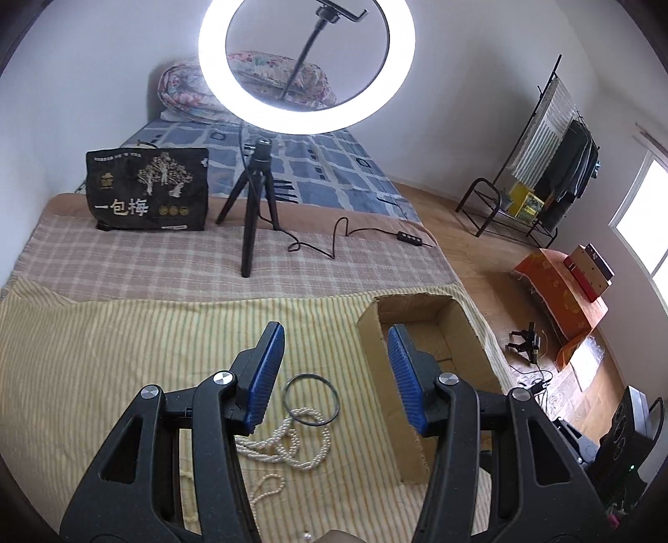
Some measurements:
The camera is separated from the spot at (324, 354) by 33 cm.
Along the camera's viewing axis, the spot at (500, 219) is 217 cm out.
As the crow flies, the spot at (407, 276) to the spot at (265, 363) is 46 cm.
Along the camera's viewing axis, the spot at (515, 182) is 176 cm out.
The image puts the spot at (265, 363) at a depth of 9 cm.
